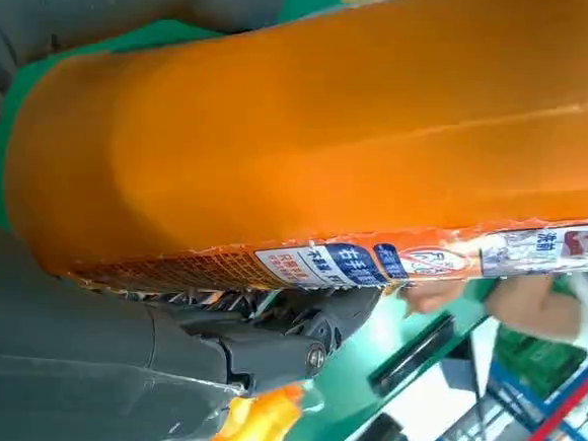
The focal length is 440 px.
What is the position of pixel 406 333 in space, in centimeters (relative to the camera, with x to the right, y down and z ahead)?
(16.6, 16.7, 64.8)

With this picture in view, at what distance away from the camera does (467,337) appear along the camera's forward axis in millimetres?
809

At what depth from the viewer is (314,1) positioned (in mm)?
262

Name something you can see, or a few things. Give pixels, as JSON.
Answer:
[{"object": "bottle", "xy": [386, 132]}]

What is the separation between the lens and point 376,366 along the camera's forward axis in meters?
0.655

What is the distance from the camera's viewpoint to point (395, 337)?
637 mm

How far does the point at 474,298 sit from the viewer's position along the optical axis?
2.409ft

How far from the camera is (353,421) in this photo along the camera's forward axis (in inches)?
29.04

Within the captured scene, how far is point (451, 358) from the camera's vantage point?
830 millimetres

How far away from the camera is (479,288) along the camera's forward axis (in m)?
0.725
